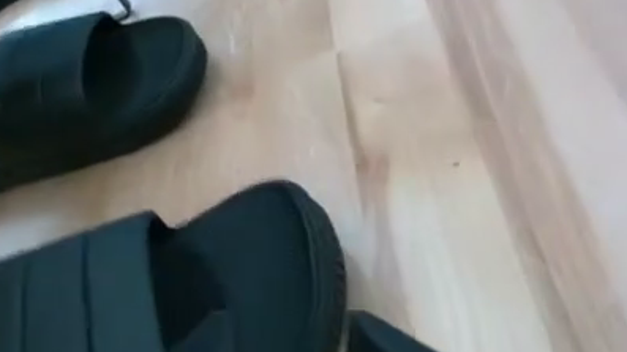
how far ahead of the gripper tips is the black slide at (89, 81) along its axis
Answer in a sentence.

The approach-axis offset between the TCP and the black slide at (89, 81) is 8 inches.

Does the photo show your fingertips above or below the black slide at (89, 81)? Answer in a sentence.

In the photo, the fingertips are below the black slide at (89, 81).

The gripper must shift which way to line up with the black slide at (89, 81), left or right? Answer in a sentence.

To bring the tool in line with the black slide at (89, 81), nudge it left.

